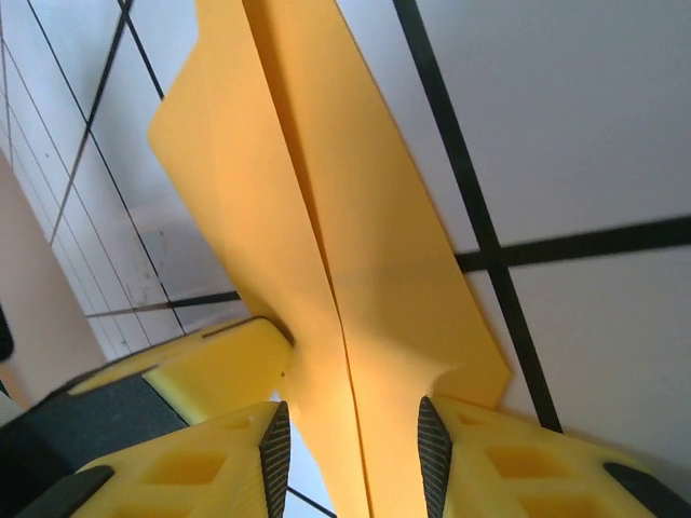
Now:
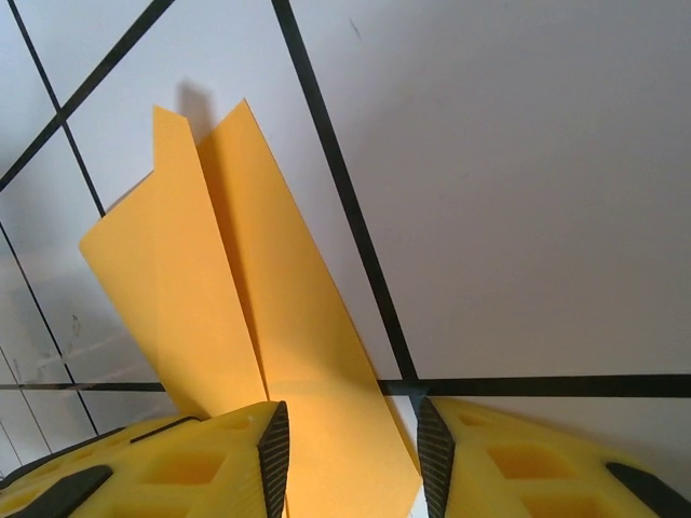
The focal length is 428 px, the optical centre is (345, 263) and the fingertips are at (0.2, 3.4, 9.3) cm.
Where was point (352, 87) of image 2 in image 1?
out of view
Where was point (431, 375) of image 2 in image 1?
[517, 239]
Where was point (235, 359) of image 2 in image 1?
[300, 253]
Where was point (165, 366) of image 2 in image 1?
[232, 262]
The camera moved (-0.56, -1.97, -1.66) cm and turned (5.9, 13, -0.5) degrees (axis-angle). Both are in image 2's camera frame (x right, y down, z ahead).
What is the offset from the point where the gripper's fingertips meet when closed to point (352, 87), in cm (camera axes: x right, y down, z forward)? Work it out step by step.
Same point in image 1: out of view, so can't triangulate
Depth by eye ≈ 7.8 cm
Right of the camera = (x − centre x) × depth ÷ focal length = (352 − 345) × 7.8 ÷ 428 = 0.1 cm
Down from the camera = (y − centre y) × depth ÷ focal length = (87 − 263) × 7.8 ÷ 428 = -3.2 cm
Offset = (right, down, depth) − fingertips = (0.1, -3.2, 7.8) − (0.2, 3.4, 9.3) = (-0.1, -6.6, -1.5) cm
Between the fingers? no
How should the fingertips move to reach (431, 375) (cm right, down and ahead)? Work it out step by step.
Same point in image 1: (517, 239)
Lens distortion: small
Corrected for the turn = (517, 239) rotated by (-5.9, -13, 0.5) degrees = (412, 284)
Disparity in y = 284 − 375 = -91 px
Pixels from centre = 284 − 263 = 21 px
Depth = (focal length × move down − pixels from centre × move ahead) ÷ disparity = (428 × (-1.97) − 21 × (-1.66)) ÷ (-91) = (-843.16 − (-34.86)) ÷ (-91) = -808.3 ÷ (-91) = 8.9 cm
Right of the camera = (x − centre x) × depth ÷ focal length = (431 − 345) × 8.9 ÷ 428 = 1.8 cm
Down from the camera = (y − centre y) × depth ÷ focal length = (375 − 263) × 8.9 ÷ 428 = 2.3 cm
Offset = (right, down, depth) − fingertips = (1.8, 2.3, 8.9) − (0.2, 3.4, 9.3) = (1.6, -1.1, -0.4) cm
Between the fingers? maybe
